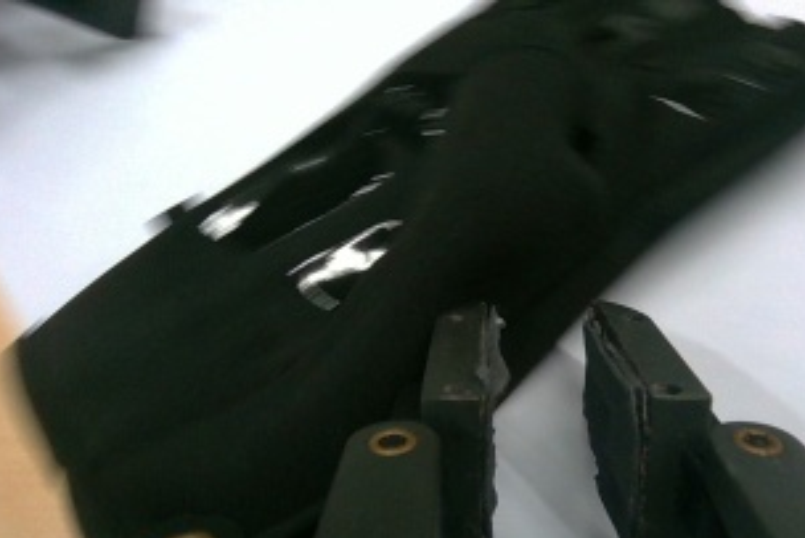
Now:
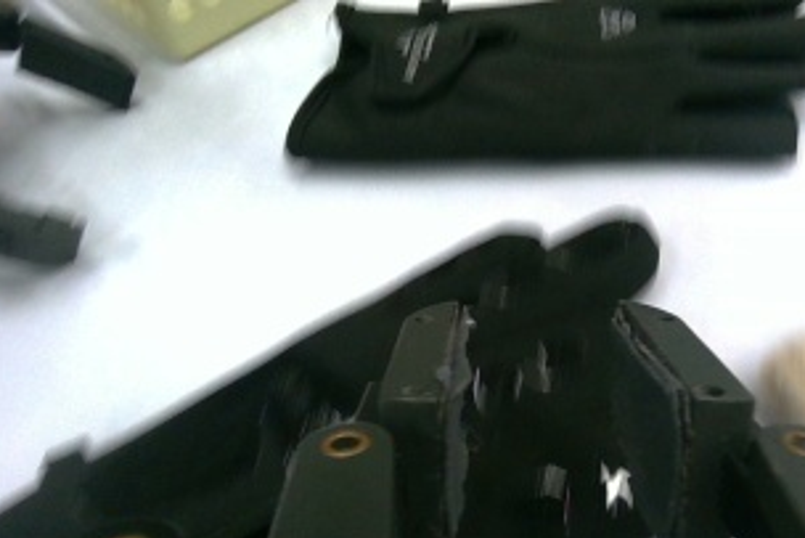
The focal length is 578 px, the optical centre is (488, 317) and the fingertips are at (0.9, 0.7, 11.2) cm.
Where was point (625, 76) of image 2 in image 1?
out of view
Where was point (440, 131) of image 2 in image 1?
out of view
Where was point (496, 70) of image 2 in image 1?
out of view
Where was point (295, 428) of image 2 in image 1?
[410, 126]
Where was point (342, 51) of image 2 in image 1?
out of view
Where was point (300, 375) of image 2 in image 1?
[410, 86]
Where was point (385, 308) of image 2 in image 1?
[486, 21]
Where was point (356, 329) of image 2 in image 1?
[462, 36]
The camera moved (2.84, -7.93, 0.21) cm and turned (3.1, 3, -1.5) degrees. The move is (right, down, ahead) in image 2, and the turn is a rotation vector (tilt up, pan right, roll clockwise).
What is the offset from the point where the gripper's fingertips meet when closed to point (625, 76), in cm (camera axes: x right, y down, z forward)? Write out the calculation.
In image 1: out of view, so can't triangulate
Depth by eye ≈ 22.2 cm
Right of the camera = (x − centre x) × depth ÷ focal length = (625 − 488) × 22.2 ÷ 578 = 5.3 cm
Down from the camera = (y − centre y) × depth ÷ focal length = (76 − 317) × 22.2 ÷ 578 = -9.3 cm
From the fingertips = (right, down, depth) − fingertips = (5.3, -9.3, 22.2) − (0.9, 0.7, 11.2) = (4.4, -10.0, 11.0) cm
Is that point where the fingertips would close? no
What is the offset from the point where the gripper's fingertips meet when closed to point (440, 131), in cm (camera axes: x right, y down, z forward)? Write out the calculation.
In image 1: out of view, so can't triangulate
Depth by eye ≈ 21.6 cm
Right of the camera = (x − centre x) × depth ÷ focal length = (440 − 488) × 21.6 ÷ 578 = -1.8 cm
Down from the camera = (y − centre y) × depth ÷ focal length = (131 − 317) × 21.6 ÷ 578 = -7.0 cm
From the fingertips = (right, down, depth) − fingertips = (-1.8, -7.0, 21.6) − (0.9, 0.7, 11.2) = (-2.7, -7.7, 10.4) cm
Is that point where the fingertips would close? no
